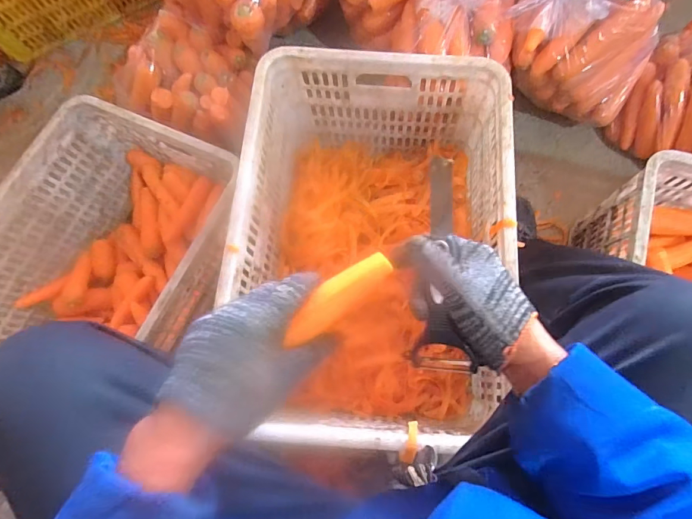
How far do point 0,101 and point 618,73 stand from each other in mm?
1456

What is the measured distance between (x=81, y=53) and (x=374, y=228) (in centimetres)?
97.8

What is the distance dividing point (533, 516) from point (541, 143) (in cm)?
95.9

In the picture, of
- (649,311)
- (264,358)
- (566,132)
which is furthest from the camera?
(566,132)

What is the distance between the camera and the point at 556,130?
997 mm

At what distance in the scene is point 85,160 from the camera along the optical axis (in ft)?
2.705

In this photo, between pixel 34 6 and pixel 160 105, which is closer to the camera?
pixel 160 105

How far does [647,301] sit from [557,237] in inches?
21.47

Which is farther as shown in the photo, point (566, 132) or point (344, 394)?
point (566, 132)

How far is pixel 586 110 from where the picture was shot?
2.737 feet

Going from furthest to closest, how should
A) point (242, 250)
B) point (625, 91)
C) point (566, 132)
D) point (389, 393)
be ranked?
point (566, 132)
point (625, 91)
point (389, 393)
point (242, 250)

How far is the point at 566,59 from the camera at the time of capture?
0.727 m

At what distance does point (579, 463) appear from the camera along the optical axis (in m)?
0.282

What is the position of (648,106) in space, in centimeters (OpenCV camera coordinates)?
(68.2, -34.3, 84.4)

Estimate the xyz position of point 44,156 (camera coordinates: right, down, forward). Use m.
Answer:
(-0.512, -0.176, 0.747)

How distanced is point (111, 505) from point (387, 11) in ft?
3.011

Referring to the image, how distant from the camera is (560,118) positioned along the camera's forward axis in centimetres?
98.8

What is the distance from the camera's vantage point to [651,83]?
32.83 inches

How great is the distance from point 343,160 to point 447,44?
305mm

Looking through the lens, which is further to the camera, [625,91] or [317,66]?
[625,91]

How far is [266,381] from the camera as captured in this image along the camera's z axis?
31.6 centimetres

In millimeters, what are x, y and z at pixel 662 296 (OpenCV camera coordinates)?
(312, 36, 368)

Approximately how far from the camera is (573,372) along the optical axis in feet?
0.952
